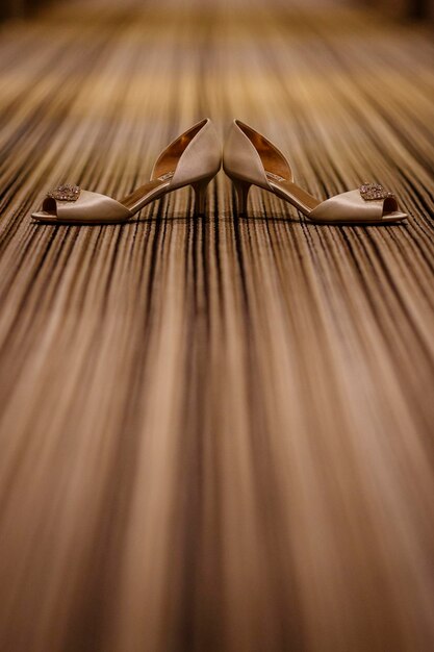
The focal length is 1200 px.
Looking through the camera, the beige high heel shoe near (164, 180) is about 5 ft away.
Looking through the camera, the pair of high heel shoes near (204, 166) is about 5 ft away.
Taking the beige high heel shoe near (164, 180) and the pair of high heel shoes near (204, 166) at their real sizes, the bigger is the pair of high heel shoes.
